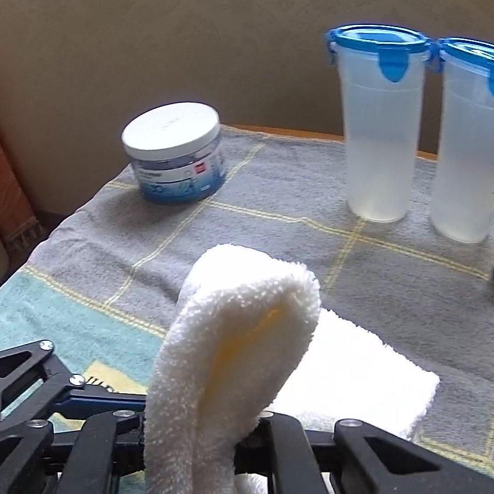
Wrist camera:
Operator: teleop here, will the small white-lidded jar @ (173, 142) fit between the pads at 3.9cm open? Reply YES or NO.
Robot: NO
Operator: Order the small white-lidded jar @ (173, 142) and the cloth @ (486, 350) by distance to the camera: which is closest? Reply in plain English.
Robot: Comparing the small white-lidded jar @ (173, 142) and the cloth @ (486, 350), the smaller distance from the camera belongs to the cloth.
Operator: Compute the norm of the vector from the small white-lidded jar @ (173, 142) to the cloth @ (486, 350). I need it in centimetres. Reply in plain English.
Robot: Measured in 3D, the distance from the small white-lidded jar @ (173, 142) to the cloth @ (486, 350) is 32.0cm.
